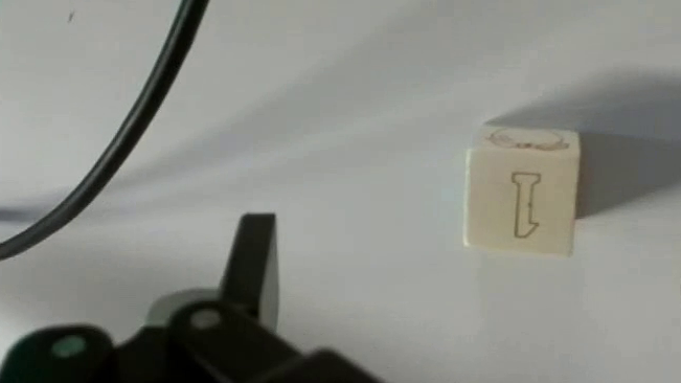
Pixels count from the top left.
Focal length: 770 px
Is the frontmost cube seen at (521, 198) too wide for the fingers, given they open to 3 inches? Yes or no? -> No
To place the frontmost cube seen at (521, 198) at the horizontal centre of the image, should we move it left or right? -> Left
